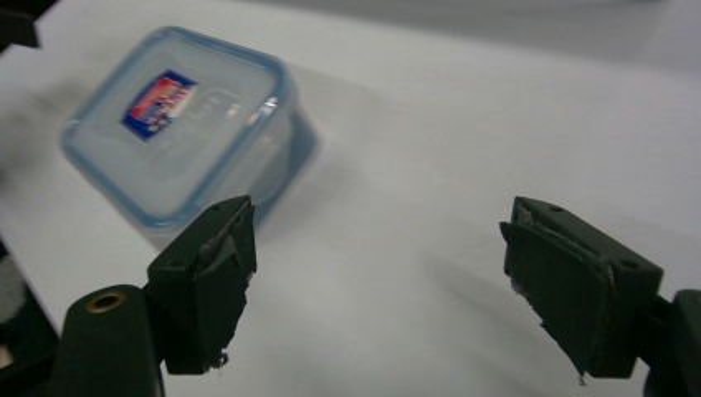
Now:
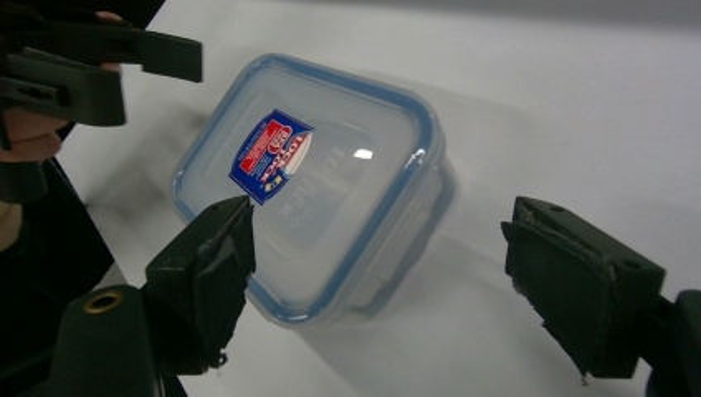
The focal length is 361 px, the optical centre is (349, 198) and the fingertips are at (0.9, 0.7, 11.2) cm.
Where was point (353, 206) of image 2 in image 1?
[219, 139]
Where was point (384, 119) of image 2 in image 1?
[251, 76]
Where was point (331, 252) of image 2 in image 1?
[197, 173]
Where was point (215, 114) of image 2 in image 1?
[113, 74]
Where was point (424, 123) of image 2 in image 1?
[279, 78]
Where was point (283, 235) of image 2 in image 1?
[161, 162]
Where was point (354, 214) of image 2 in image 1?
[218, 144]
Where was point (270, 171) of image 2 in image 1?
[156, 116]
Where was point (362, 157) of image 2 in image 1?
[231, 104]
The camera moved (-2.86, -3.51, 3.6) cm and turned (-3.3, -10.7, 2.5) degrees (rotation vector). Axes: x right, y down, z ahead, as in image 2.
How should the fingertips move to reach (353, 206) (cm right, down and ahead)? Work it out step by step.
Same point in image 1: (219, 139)
Lens distortion: small
With the camera's turn undone = (219, 139) rotated by (3.3, 10.7, -2.5) degrees = (287, 125)
Parallax in y = 125 - 206 = -81 px
Pixels from centre = 125 - 198 = -73 px
Depth = (focal length * move down - pixels from centre * move ahead) / parallax = (361 * (-3.51) - (-73) * 3.6) / (-81) = (-1267.11 - (-262.8)) / (-81) = -1004.31 / (-81) = 12.4 cm
Right of the camera = (x - centre x) * depth / focal length = (353 - 349) * 12.4 / 361 = 0.1 cm
Down from the camera = (y - centre y) * depth / focal length = (206 - 198) * 12.4 / 361 = 0.3 cm
From the fingertips = (right, down, depth) - fingertips = (0.1, 0.3, 12.4) - (0.9, 0.7, 11.2) = (-0.8, -0.4, 1.2) cm
Between the fingers? maybe
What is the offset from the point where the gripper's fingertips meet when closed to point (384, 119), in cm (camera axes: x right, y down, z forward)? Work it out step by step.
Same point in image 1: (251, 76)
Lens distortion: small
With the camera's turn undone = (251, 76) rotated by (3.3, 10.7, -2.5) degrees = (314, 60)
Parallax in x = 314 - 384 = -70 px
Pixels from centre = 314 - 349 = -35 px
Depth = (focal length * move right - pixels from centre * move ahead) / parallax = (361 * (-2.86) - (-35) * 3.6) / (-70) = (-1032.46 - (-126)) / (-70) = -906.46 / (-70) = 12.9 cm
Right of the camera = (x - centre x) * depth / focal length = (384 - 349) * 12.9 / 361 = 1.3 cm
Down from the camera = (y - centre y) * depth / focal length = (119 - 198) * 12.9 / 361 = -2.8 cm
From the fingertips = (right, down, depth) - fingertips = (1.3, -2.8, 12.9) - (0.9, 0.7, 11.2) = (0.4, -3.5, 1.7) cm
Between the fingers? no
